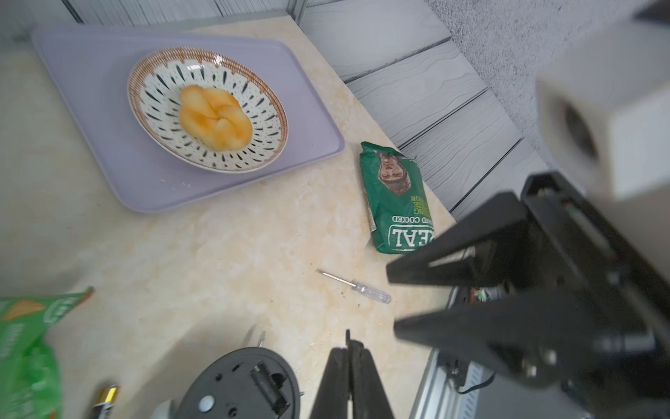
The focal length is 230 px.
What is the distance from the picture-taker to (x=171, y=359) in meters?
0.251

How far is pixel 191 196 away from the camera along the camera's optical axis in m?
0.311

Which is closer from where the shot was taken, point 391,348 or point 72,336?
point 72,336

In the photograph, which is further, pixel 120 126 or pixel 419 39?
pixel 419 39

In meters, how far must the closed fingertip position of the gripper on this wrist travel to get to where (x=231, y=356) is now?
0.199

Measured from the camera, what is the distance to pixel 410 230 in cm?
47.0

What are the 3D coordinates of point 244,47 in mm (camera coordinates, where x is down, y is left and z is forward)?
(-313, 188, 450)

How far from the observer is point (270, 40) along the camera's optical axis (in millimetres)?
484

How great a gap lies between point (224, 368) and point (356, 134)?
1.555 feet

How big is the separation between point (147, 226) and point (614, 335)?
14.96 inches

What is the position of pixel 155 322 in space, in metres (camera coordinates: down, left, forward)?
(0.103, 0.204, 0.255)

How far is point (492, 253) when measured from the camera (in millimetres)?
119

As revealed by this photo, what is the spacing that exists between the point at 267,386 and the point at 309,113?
0.436 metres

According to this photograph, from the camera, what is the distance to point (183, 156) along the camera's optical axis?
0.300 meters

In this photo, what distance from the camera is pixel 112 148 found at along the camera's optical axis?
11.15 inches

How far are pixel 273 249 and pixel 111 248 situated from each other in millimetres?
178

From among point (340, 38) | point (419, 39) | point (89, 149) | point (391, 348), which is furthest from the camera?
point (340, 38)

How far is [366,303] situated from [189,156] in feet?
1.108

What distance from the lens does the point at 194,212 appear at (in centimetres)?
31.0

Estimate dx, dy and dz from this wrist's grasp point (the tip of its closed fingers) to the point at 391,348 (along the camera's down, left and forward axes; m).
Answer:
(0.151, -0.082, 0.301)

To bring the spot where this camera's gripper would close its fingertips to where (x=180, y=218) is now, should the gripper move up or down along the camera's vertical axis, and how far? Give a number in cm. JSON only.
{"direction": "up", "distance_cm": 5.4}

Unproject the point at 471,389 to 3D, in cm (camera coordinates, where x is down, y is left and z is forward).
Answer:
(29.9, -24.5, 44.4)

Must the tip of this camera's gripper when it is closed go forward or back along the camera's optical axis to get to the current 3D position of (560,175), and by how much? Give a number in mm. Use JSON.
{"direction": "forward", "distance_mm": 20}

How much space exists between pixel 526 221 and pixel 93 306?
0.367 m

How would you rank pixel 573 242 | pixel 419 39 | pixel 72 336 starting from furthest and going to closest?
pixel 419 39 → pixel 72 336 → pixel 573 242

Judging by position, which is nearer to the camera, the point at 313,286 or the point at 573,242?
the point at 573,242

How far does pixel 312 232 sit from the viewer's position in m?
0.394
